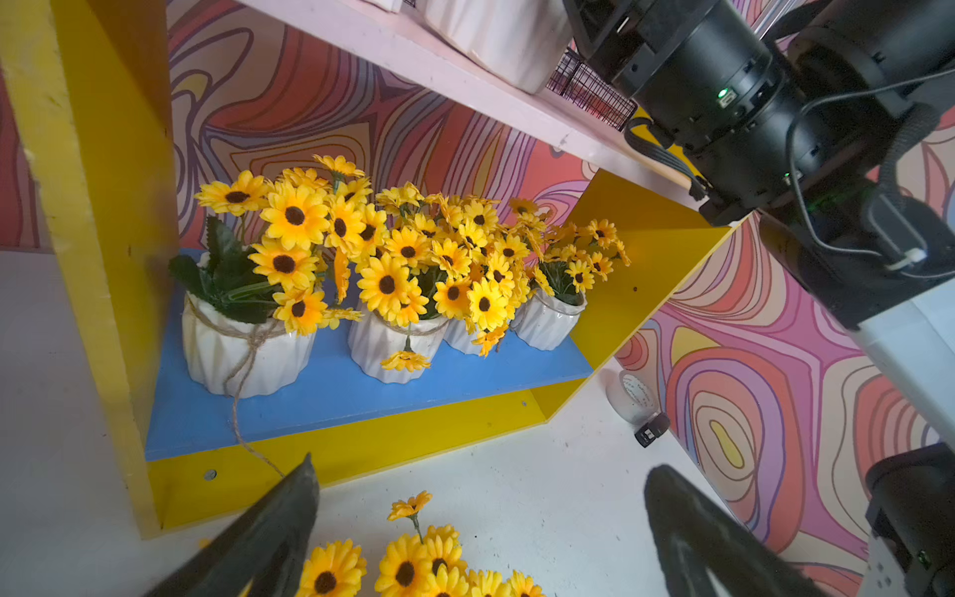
the dangling twine located at column 263, row 332 side relative to gripper (left/right) - Left
the white ribbed sunflower pot located at column 376, row 339 horizontal side vs hand - Left
sideways alignment to the blue board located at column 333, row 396 - 13 centimetres left
the white ribbed sunflower pot located at column 376, row 339 depth estimate - 30 centimetres
